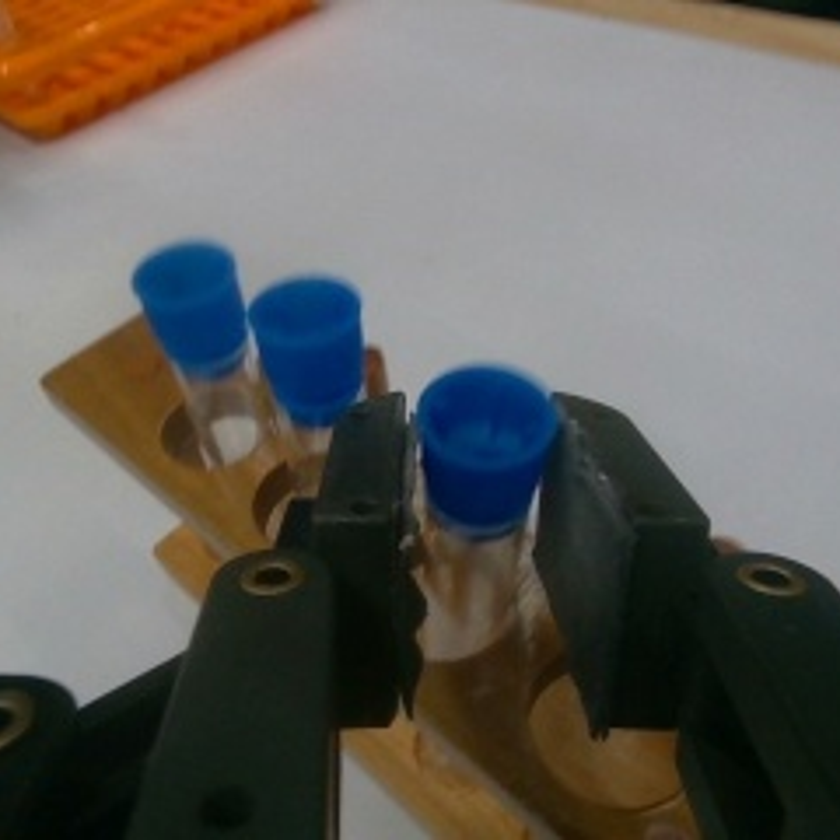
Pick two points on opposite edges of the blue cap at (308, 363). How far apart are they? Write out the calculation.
True size ≈ 1.9 cm
Edge pixels: (301, 277), (314, 424)
Apparent size = √((314 - 301)² + (424 - 277)²) = 148 px
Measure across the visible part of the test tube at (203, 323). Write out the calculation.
True size ≈ 4.0 cm
Edge pixels: (172, 245), (255, 450)
Apparent size = √((255 - 172)² + (450 - 245)²) = 221 px
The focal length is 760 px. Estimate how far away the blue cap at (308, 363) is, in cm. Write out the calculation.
Distance from the camera = focal length · true size / apparent size = 760 · 1.9 / 148 = 9.8 cm
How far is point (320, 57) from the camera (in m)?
0.47
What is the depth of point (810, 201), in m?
0.32
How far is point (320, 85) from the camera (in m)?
0.45
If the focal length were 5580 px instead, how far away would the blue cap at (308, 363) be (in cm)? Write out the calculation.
Distance from the camera = focal length · true size / apparent size = 5580 · 1.9 / 148 = 71.6 cm
